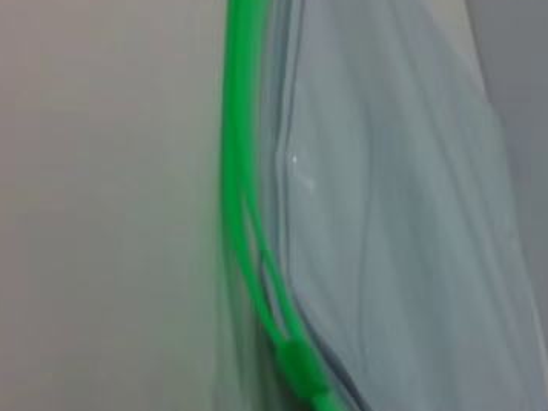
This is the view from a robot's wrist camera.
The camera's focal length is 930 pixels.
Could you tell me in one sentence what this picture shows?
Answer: A blurry close-up shows a bright green cord with two strands meeting at a thicker green piece, lying along the edge of a creased bluish-grey sheet of material beside a plain pale surface.
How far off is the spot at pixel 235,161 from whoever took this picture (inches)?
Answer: The camera is 8.5 inches from the spot at pixel 235,161.
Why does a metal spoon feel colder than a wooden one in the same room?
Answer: Metal conducts heat away from your hand faster than wood does.
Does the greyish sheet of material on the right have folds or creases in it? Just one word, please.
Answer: Yes
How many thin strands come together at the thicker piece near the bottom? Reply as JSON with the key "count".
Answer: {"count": 2}
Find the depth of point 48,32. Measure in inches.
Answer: Depth: 6.7 inches.
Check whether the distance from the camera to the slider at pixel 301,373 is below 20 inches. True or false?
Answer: True
